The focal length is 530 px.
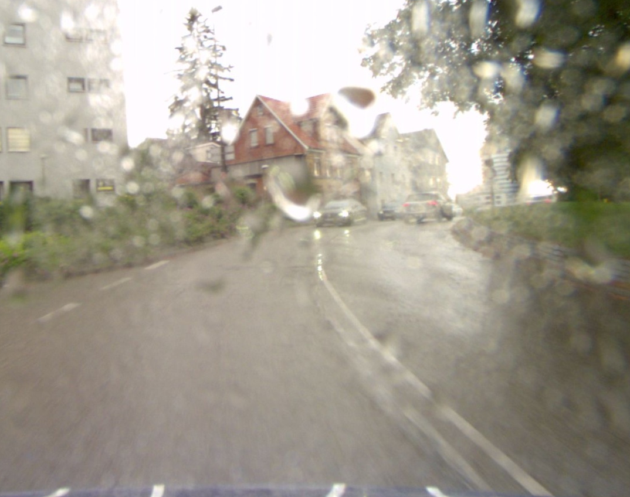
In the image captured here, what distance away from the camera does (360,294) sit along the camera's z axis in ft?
32.5

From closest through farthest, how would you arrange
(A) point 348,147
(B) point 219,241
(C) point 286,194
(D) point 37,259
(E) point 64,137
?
(D) point 37,259
(B) point 219,241
(E) point 64,137
(C) point 286,194
(A) point 348,147

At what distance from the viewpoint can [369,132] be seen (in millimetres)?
55040

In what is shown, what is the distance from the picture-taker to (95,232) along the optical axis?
14366 millimetres

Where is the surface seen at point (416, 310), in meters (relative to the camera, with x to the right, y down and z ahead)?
(1.35, 0.91, 8.76)

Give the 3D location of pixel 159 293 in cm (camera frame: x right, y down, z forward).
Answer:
(-296, 88, 981)

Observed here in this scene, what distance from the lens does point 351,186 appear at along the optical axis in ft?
159

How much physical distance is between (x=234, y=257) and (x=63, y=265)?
5412 mm

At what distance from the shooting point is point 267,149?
144ft

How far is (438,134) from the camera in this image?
227 ft

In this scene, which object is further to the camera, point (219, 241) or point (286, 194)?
point (286, 194)

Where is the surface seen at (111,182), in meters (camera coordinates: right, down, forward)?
(-10.99, -3.53, 27.15)

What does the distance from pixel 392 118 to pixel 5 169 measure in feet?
134

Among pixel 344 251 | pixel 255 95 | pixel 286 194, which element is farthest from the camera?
pixel 255 95

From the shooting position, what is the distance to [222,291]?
1004 centimetres

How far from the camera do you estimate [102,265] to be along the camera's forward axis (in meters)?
12.4

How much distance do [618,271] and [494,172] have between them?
2172 centimetres

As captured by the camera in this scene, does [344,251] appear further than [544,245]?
Yes

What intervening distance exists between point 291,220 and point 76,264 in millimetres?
21265

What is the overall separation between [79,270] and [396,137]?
49003 millimetres

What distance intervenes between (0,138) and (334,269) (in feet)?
65.3

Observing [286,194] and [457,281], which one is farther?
[286,194]

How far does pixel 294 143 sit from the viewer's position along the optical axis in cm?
4275
